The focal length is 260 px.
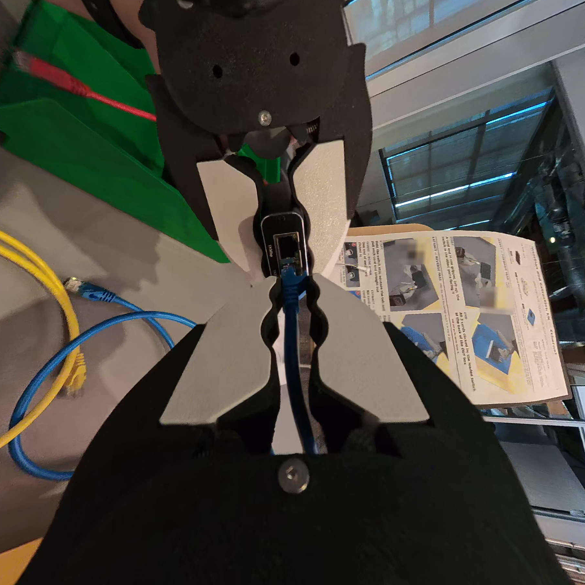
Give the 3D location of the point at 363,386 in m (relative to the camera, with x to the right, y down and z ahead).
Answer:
(0.020, 0.026, 0.071)

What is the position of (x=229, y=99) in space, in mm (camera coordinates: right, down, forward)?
(-25, -78, 107)

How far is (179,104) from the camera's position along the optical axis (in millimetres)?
107

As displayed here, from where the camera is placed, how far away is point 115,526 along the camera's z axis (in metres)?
0.04

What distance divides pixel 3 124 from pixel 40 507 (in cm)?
29.8

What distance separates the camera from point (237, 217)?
0.14m

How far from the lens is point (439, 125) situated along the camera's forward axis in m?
3.01

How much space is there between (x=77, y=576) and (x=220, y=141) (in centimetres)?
14.5

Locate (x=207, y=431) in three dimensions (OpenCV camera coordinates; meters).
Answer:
(-0.020, 0.033, 0.063)

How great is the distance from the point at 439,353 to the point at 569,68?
3.60 meters

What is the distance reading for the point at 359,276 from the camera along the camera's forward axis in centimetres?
44.7

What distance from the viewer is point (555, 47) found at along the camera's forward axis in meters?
2.26

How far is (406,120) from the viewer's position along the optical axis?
3.01 meters

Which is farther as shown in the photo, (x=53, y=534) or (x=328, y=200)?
(x=328, y=200)

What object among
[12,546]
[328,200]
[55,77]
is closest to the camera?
[328,200]

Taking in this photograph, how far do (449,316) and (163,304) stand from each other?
0.43 m

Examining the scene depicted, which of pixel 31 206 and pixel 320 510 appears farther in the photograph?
pixel 31 206

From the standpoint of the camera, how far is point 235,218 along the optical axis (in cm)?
13.8

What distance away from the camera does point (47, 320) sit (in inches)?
9.24

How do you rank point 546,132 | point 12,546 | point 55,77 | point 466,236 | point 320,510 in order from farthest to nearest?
point 546,132 > point 466,236 > point 55,77 > point 12,546 > point 320,510

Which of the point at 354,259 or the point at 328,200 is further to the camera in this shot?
the point at 354,259

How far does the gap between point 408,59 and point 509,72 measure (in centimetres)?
93.3

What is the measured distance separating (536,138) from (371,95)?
106.33 inches
